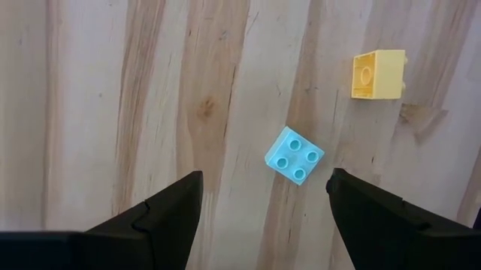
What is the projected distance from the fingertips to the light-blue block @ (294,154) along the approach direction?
approximately 6.8 cm
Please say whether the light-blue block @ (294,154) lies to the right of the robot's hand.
yes
